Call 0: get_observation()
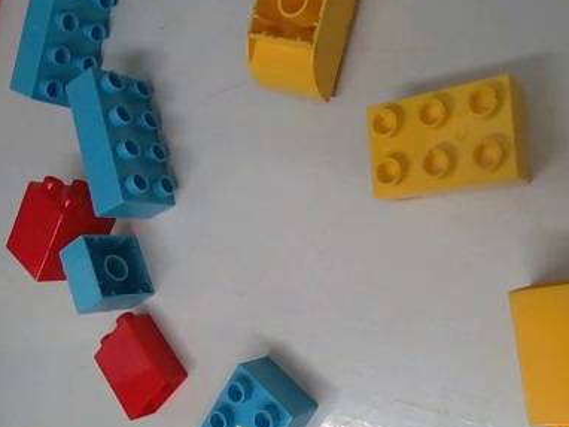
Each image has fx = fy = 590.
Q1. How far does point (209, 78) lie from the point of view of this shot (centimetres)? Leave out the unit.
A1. 26.8

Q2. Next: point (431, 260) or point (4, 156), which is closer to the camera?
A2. point (431, 260)

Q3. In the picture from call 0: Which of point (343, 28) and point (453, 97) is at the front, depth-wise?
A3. point (453, 97)

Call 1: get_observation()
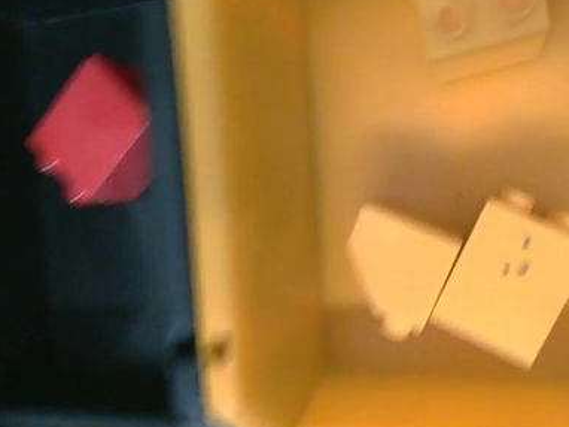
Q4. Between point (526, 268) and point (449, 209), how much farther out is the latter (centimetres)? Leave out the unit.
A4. 3.6

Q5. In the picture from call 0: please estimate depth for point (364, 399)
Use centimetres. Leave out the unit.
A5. 21.8

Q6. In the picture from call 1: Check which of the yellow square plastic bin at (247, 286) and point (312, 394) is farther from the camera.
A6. point (312, 394)

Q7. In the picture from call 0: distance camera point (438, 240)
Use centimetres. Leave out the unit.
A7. 20.5

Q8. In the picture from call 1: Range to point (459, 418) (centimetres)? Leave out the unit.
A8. 17.0

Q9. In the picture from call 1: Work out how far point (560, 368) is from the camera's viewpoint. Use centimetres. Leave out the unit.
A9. 18.7

